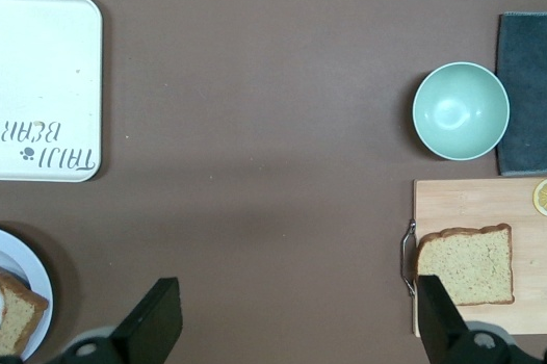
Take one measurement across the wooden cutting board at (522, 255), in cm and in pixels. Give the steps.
True size ≈ 23.5 cm
Endpoints: (522, 178), (522, 333)
Size in the image = 333 − 178 = 155 px
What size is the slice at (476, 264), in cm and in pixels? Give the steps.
True size ≈ 13.6 cm
Endpoints: (417, 267), (510, 263)
Size in the image = √((510 − 417)² + (267 − 263)²) = 93 px
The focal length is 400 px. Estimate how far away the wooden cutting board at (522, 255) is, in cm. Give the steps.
Depth = focal length × true size ÷ size in the image = 400 × 23.5 ÷ 155 = 60.6 cm
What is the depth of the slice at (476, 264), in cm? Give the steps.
Depth = focal length × true size ÷ size in the image = 400 × 13.6 ÷ 93 = 58.5 cm
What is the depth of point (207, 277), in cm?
59.2
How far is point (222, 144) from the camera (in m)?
0.586
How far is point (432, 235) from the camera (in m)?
0.588
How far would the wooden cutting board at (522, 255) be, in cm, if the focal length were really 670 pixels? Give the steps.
Depth = focal length × true size ÷ size in the image = 670 × 23.5 ÷ 155 = 101.6 cm
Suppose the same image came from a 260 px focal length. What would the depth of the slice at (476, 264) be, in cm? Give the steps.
Depth = focal length × true size ÷ size in the image = 260 × 13.6 ÷ 93 = 38.0 cm
